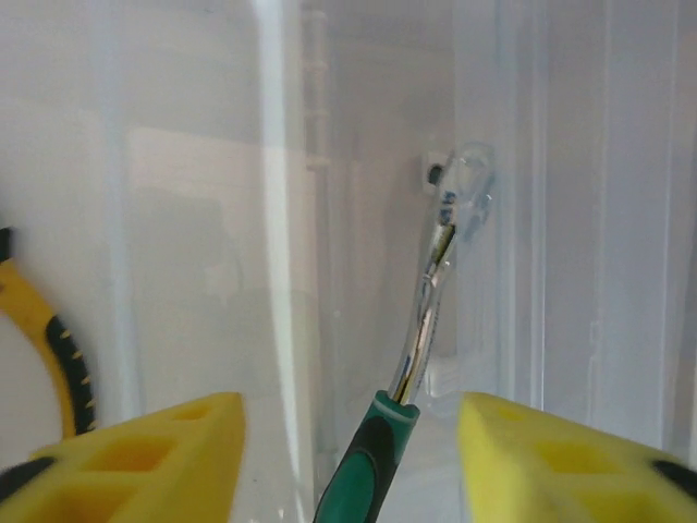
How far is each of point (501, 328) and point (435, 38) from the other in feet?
0.56

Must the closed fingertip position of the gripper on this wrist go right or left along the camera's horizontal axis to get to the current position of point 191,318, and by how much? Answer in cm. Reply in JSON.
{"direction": "left", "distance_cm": 7.0}

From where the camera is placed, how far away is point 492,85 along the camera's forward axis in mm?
246

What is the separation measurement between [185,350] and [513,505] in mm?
158

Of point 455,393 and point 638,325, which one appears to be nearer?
point 455,393

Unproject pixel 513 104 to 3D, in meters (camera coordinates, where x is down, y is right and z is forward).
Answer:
(-0.094, 0.099, 0.253)

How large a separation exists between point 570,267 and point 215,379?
23.1 centimetres

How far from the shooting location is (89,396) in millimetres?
170

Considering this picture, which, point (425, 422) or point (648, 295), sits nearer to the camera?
point (425, 422)

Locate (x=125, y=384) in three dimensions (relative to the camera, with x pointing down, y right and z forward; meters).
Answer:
(0.052, -0.094, 0.181)

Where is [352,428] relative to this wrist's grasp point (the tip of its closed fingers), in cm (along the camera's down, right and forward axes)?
(5.6, 0.2, 13.4)

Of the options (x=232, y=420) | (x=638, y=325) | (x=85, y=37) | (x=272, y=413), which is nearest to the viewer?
(x=232, y=420)

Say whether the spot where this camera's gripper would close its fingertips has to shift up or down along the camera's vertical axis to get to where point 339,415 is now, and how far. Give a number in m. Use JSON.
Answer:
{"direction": "down", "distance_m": 0.047}

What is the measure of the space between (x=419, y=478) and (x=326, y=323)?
11.4cm

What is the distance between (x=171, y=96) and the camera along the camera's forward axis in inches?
7.08

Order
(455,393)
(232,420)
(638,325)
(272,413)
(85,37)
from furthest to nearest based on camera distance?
(638,325)
(455,393)
(272,413)
(85,37)
(232,420)

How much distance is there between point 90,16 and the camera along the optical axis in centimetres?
16.7

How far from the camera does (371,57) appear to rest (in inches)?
8.46

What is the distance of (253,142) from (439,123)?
0.340ft

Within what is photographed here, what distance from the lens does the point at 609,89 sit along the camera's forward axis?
283mm

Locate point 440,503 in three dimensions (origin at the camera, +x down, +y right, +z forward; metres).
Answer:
(0.146, 0.057, 0.256)

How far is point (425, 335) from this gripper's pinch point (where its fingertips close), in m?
0.05

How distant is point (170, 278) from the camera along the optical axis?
18.5cm

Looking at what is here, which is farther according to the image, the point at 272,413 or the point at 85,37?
the point at 272,413

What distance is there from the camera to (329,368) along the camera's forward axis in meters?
0.22

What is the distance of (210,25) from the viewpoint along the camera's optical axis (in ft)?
0.60
